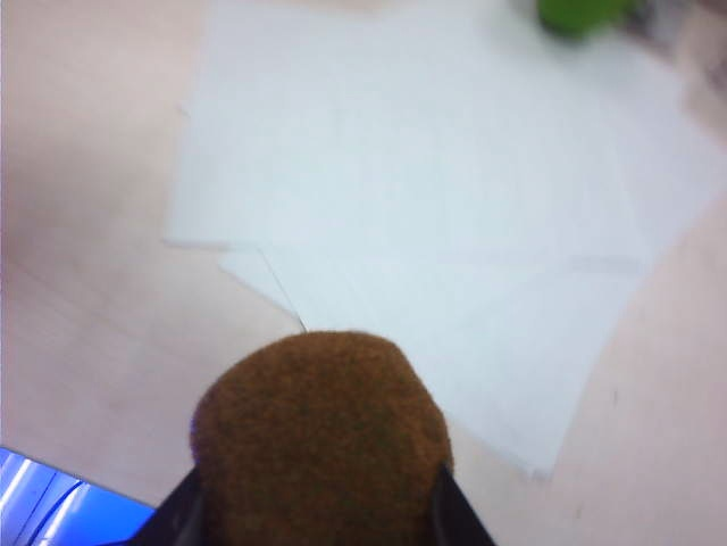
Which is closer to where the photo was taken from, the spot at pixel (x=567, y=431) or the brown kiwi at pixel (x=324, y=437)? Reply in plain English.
The brown kiwi at pixel (x=324, y=437) sits closer.
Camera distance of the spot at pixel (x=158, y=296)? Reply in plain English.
Maybe 10.9 inches.
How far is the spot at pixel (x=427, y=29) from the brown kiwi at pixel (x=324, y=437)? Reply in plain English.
Close to 15.5 inches.
